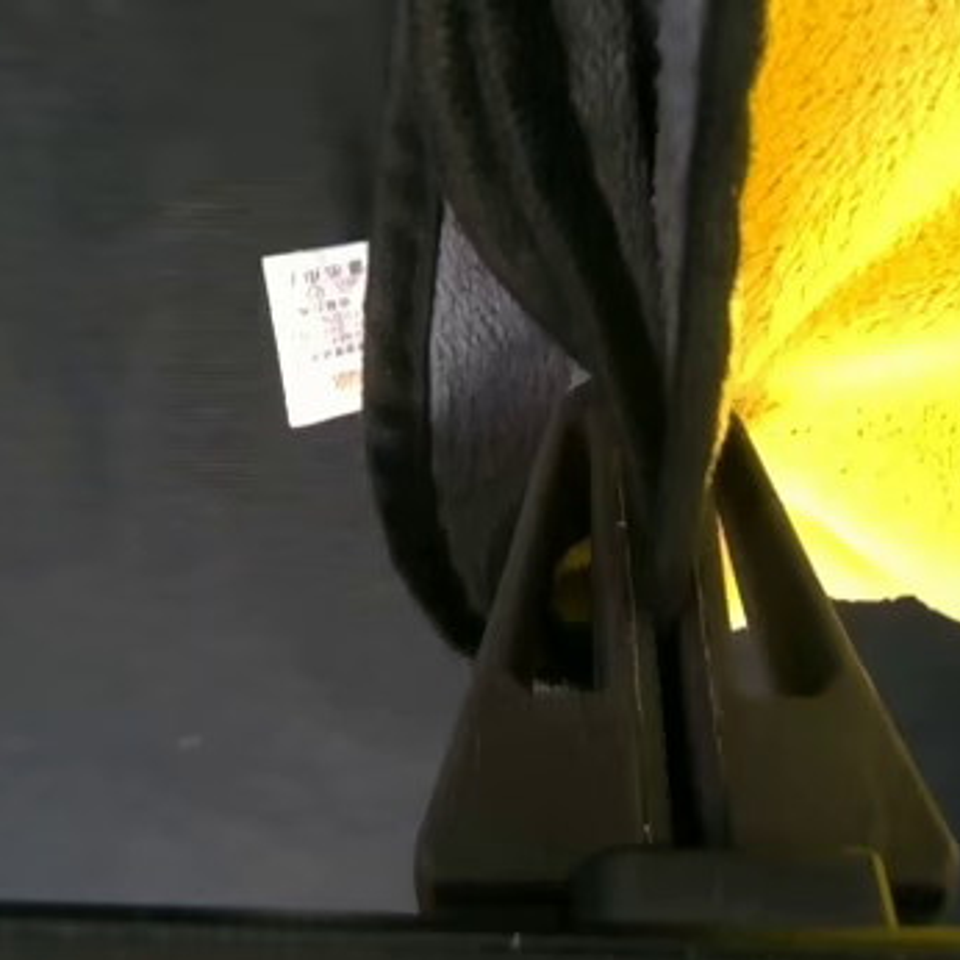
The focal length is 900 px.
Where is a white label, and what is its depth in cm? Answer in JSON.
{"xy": [312, 276], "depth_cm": 14.6}
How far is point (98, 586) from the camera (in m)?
0.181
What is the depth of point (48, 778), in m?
0.212
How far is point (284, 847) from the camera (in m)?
0.214
